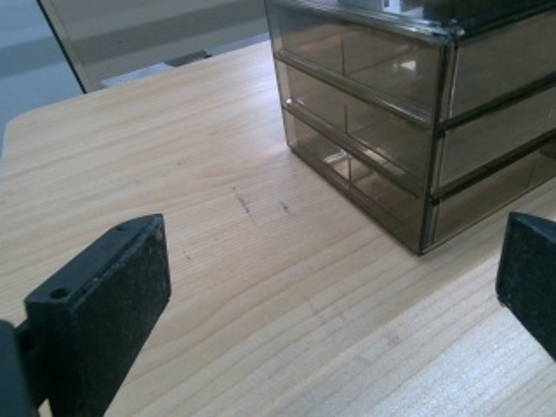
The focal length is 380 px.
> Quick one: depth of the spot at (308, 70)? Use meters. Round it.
0.20 meters
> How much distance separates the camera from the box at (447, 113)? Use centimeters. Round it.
14 centimeters
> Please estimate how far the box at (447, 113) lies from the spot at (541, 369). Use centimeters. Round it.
10 centimeters
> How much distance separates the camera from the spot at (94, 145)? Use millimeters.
321 millimeters
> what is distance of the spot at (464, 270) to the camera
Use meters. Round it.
0.18 meters
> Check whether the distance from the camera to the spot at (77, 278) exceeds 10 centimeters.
no
